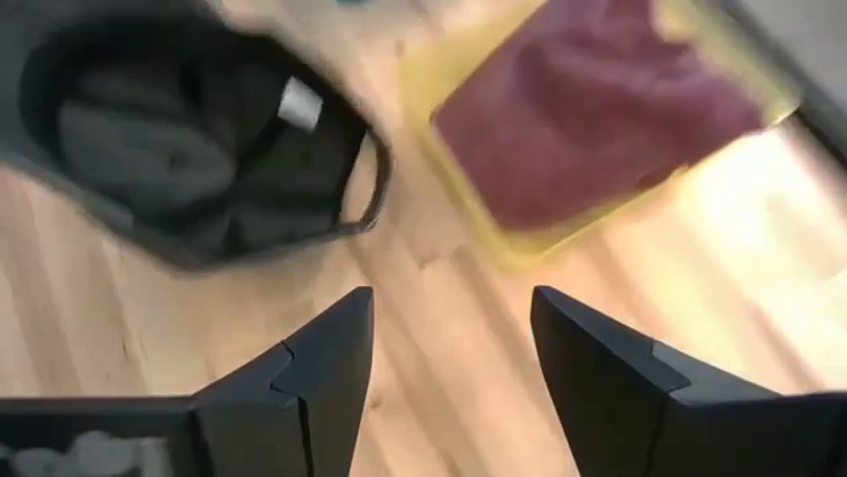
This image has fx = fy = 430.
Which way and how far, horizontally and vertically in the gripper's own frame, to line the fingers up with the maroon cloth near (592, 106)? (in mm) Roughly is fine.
right by 106 millimetres, then up by 38 millimetres

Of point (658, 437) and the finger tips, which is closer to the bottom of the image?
point (658, 437)

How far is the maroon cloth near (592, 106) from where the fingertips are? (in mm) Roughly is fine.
approximately 243 millimetres

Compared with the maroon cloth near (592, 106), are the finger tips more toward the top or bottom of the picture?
bottom

